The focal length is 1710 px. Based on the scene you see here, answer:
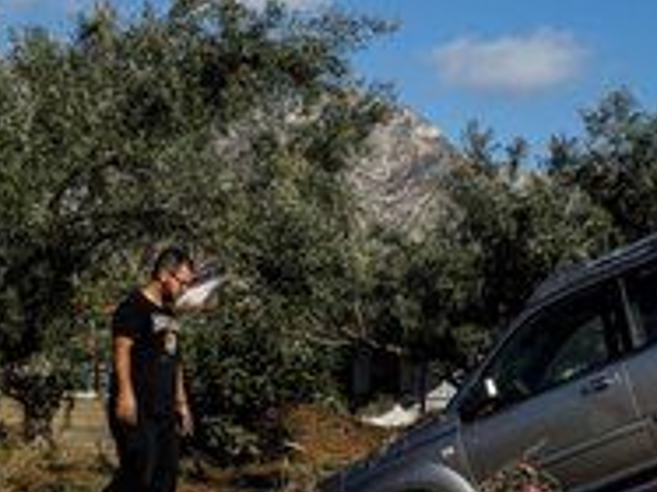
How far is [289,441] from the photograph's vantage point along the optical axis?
89.2 feet

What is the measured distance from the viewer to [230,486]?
72.4ft

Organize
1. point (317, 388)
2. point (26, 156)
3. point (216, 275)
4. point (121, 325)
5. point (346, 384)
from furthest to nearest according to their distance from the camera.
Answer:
point (346, 384)
point (317, 388)
point (216, 275)
point (26, 156)
point (121, 325)

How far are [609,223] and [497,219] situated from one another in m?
1.88

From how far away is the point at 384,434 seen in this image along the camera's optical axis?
30960 millimetres

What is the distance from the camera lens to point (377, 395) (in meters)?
33.7

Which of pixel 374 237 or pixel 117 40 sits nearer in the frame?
pixel 117 40

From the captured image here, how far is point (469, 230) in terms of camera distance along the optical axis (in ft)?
85.0

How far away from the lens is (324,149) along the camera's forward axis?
20.1 meters

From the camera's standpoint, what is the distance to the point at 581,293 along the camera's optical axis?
35.8ft

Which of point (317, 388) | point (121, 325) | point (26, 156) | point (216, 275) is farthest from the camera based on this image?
point (317, 388)

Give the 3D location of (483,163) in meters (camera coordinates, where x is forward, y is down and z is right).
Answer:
(25.99, -1.26, 2.34)

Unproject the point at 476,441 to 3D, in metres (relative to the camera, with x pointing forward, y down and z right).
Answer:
(10.99, 1.25, 0.94)

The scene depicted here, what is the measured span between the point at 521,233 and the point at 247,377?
185 inches

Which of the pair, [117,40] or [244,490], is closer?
[117,40]

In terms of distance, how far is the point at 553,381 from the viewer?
1091 cm

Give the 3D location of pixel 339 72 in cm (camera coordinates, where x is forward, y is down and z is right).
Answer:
(1863, -188, 12)

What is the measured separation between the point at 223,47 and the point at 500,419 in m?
7.56

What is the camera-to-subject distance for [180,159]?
16.4m

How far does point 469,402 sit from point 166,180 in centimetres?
596

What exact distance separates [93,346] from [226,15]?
11.8ft

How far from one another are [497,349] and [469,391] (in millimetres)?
330
